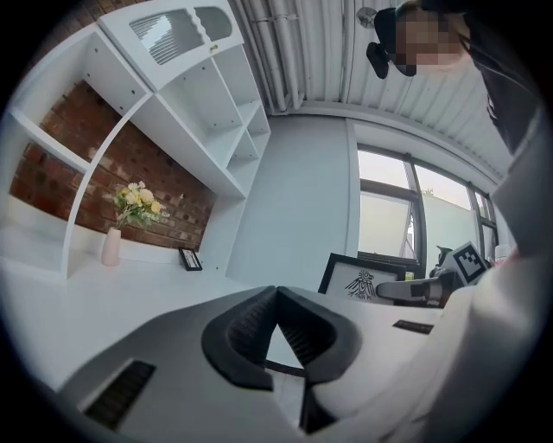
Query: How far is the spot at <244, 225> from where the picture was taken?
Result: 108.5 cm
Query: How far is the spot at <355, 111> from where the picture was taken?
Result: 115.5 cm
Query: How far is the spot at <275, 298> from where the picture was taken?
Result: 9.9 cm
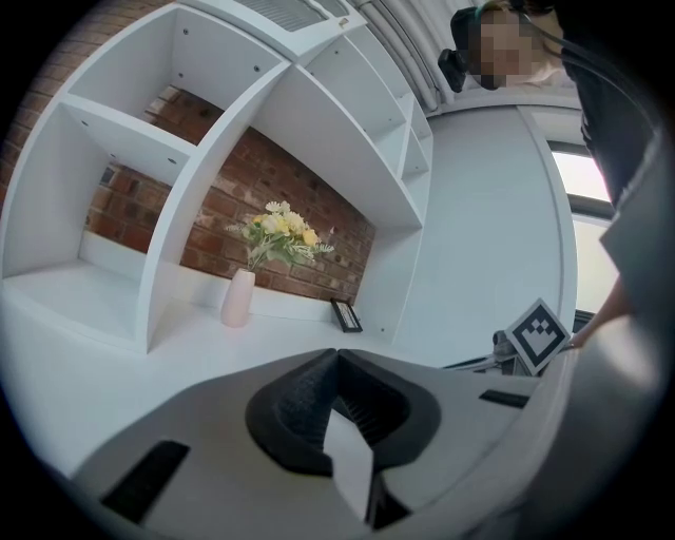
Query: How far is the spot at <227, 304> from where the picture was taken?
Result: 28.8 cm
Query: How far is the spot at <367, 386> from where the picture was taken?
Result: 7.3 cm
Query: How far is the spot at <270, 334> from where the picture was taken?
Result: 33.0 cm
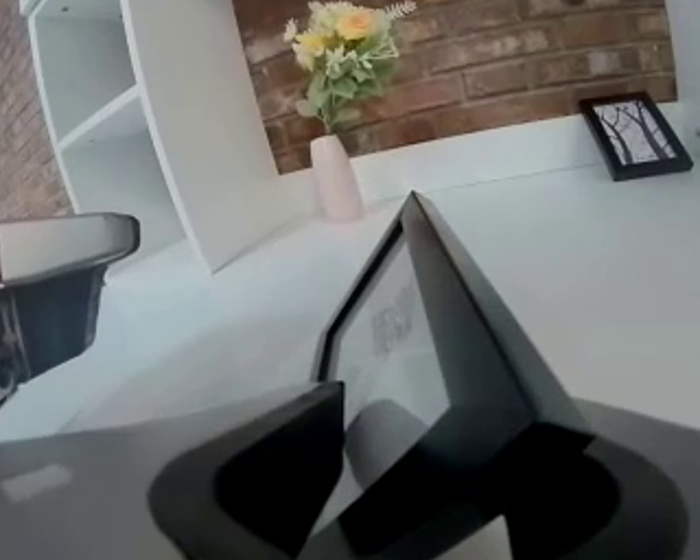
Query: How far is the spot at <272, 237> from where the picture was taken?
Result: 50.9 cm
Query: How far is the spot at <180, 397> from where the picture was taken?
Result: 23.1 cm
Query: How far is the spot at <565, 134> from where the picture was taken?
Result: 37.9 cm
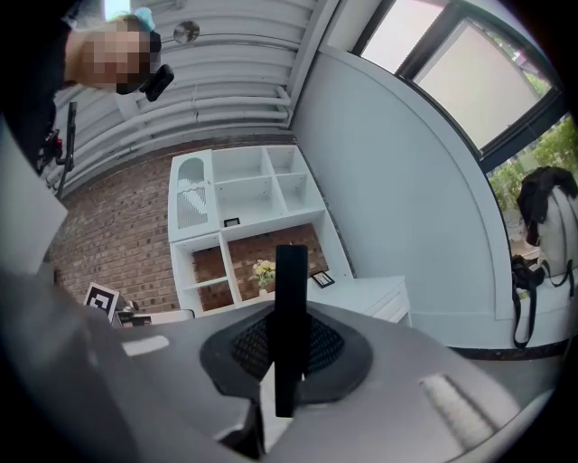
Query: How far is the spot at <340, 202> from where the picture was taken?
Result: 115.6 cm
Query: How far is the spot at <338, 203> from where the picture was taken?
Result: 119.7 cm
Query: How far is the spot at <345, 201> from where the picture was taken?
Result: 110.9 cm
